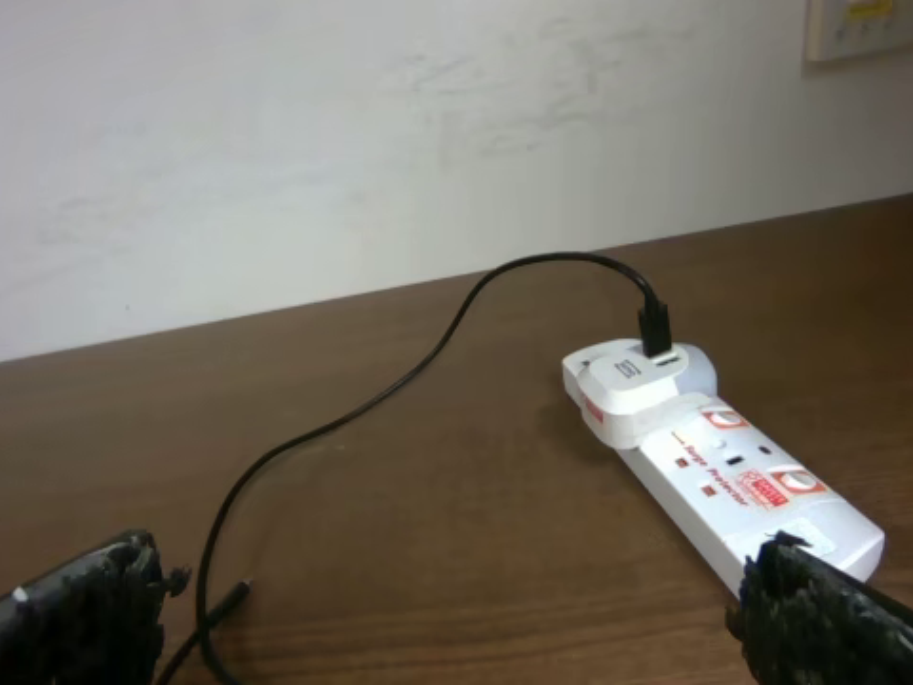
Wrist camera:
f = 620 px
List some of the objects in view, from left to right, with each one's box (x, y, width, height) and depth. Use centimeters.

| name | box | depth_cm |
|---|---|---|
| black usb cable | [158, 251, 513, 434] | 32.7 |
| white power strip | [563, 341, 321, 253] | 29.0 |

